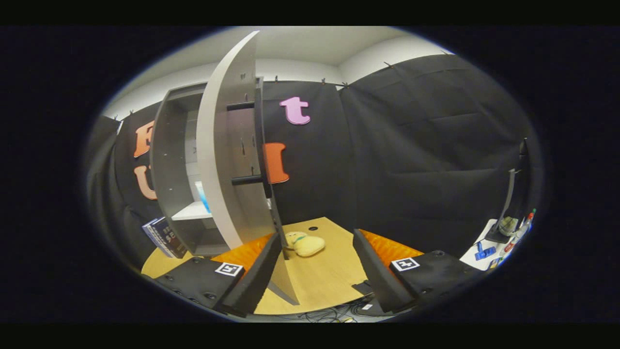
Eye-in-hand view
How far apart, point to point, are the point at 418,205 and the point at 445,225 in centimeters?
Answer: 27.2
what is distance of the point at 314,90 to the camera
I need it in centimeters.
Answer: 117.1
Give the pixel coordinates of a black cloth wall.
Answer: 411,160
